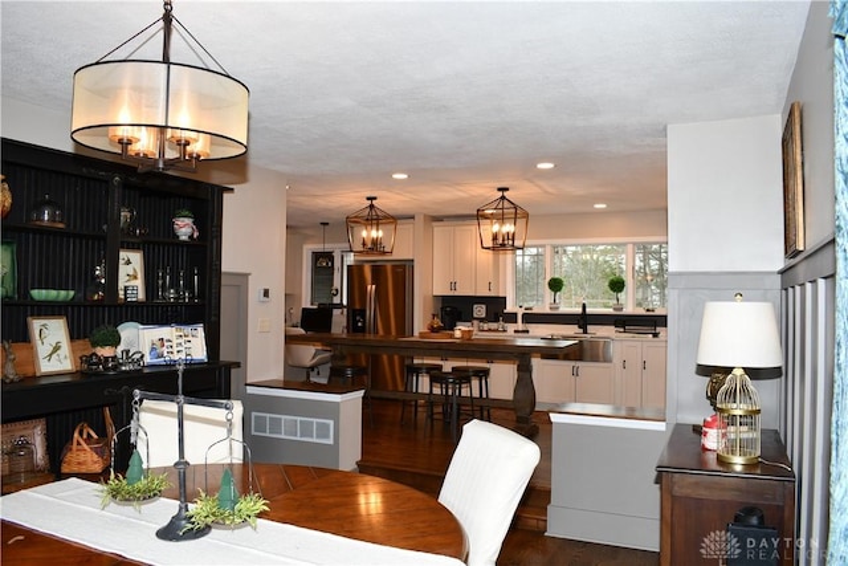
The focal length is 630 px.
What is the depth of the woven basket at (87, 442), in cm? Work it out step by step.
Edge pixels: (104, 407), (93, 475)
Real size ≈ 36.7 cm
Size in pixels = √((104 − 93)² + (475 − 407)²) = 69 px
Depth = focal length × real size / size in pixels = 630 × 36.7 / 69 = 335.1 cm
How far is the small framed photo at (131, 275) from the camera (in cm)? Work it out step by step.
Edge pixels: (131, 249), (131, 301)
Real size ≈ 34.4 cm
Size in pixels = 301 − 249 = 52 px
Depth = focal length × real size / size in pixels = 630 × 34.4 / 52 = 416.8 cm
